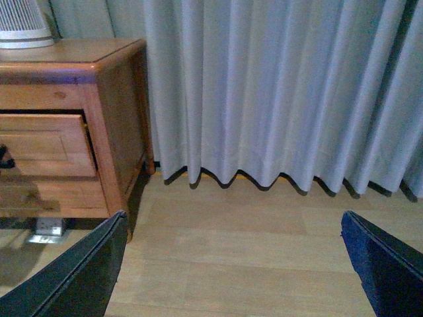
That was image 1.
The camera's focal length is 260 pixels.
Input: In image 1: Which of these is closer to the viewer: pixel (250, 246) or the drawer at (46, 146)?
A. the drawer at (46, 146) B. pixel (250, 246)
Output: A.
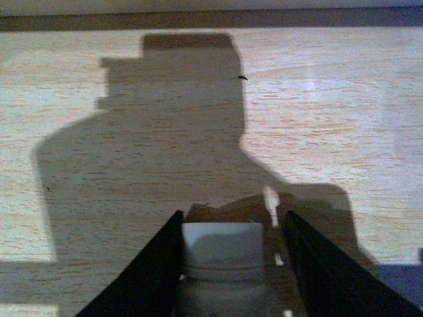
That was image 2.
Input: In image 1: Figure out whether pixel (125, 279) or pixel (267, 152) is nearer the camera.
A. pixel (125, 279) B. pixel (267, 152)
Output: A.
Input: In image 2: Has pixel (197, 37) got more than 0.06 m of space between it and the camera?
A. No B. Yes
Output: B.
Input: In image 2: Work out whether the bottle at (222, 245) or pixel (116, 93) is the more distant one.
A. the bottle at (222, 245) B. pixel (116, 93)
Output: B.
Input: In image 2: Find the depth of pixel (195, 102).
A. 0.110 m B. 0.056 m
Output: A.
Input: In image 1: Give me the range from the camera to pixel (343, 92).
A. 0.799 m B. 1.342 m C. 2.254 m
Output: A.
